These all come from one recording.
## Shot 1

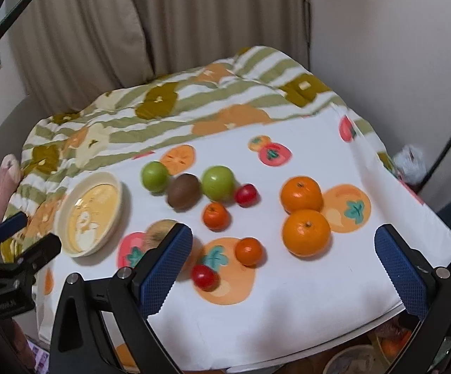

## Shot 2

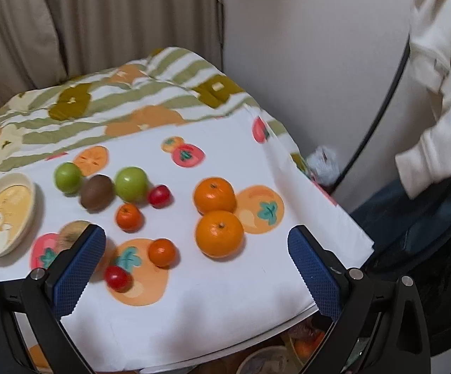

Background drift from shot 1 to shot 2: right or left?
Left
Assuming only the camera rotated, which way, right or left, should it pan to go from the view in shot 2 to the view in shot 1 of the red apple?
Left
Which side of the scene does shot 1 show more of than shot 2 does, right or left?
Left
